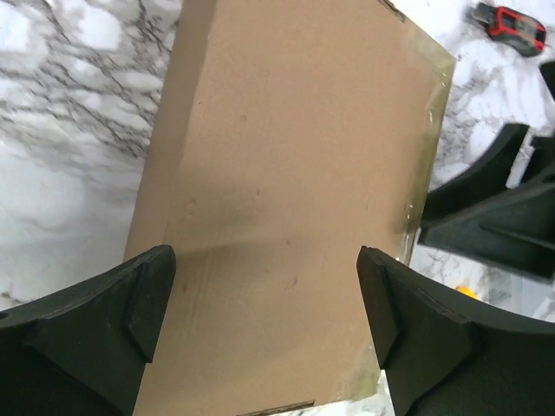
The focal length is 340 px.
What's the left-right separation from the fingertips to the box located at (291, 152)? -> Should be 13 millimetres to the right.
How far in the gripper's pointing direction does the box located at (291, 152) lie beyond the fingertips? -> Estimated 61 millimetres.
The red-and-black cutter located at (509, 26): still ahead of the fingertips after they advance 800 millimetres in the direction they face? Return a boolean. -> False
